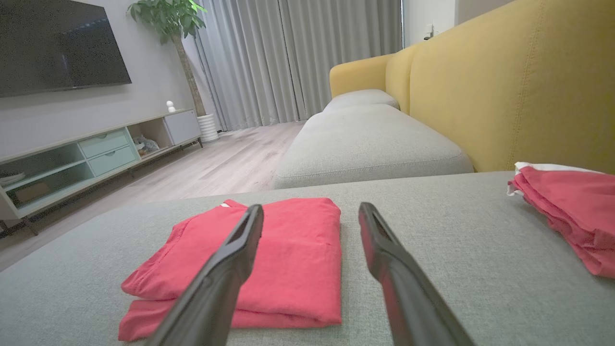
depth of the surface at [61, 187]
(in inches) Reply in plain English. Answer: Relative to the camera, the surface at [61, 187] sits at a depth of 65 inches.
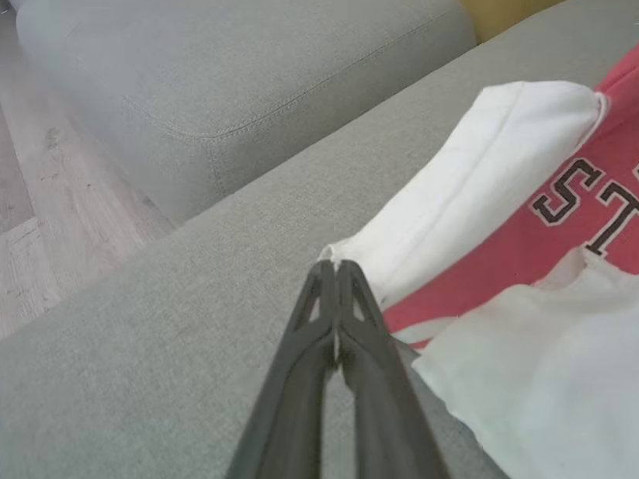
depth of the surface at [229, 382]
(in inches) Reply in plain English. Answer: Relative to the camera, the surface at [229, 382] sits at a depth of 7 inches.
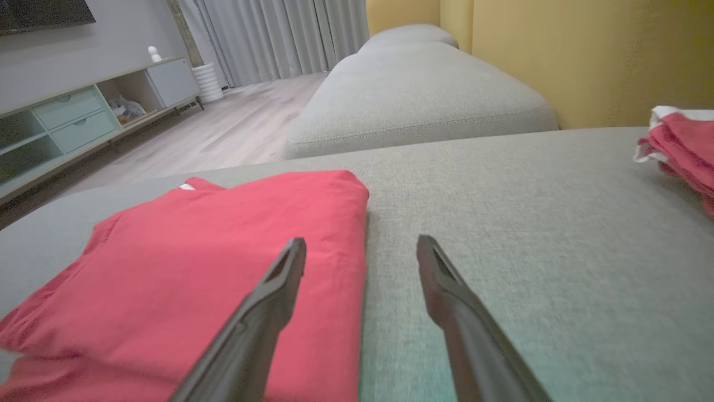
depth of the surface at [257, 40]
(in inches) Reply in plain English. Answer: Relative to the camera, the surface at [257, 40] sits at a depth of 126 inches.
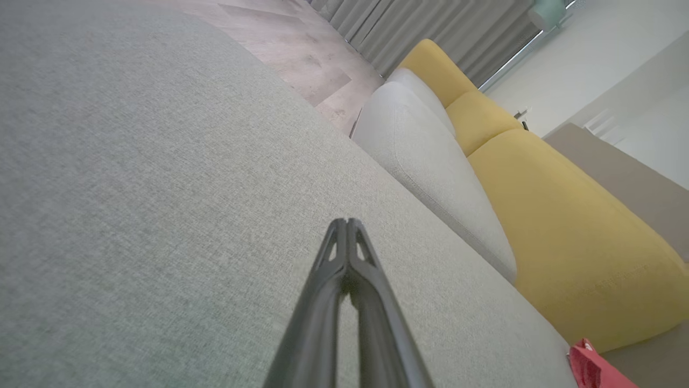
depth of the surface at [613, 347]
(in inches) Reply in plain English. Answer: Relative to the camera, the surface at [613, 347] sits at a depth of 28 inches.
